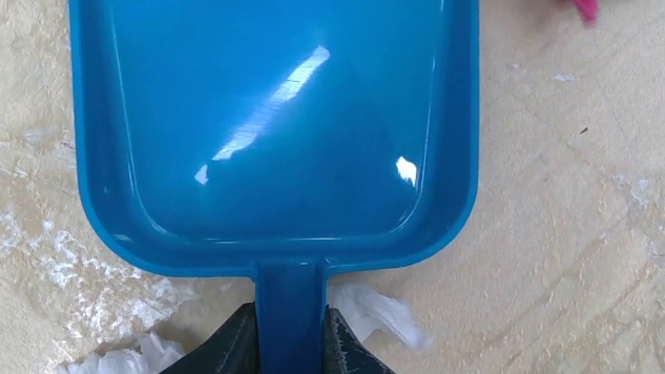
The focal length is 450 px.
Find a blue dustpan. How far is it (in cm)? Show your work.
Location: (278, 100)
Opposite edges: (100, 236), (454, 236)
Size in the image = 454 - 100 = 354 px
Real size ~ 10.6 cm
Depth = focal length * real size / size in the image = 450 * 10.6 / 354 = 13.5 cm
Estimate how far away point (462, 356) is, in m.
0.168
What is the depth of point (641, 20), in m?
0.167
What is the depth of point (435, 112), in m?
0.148
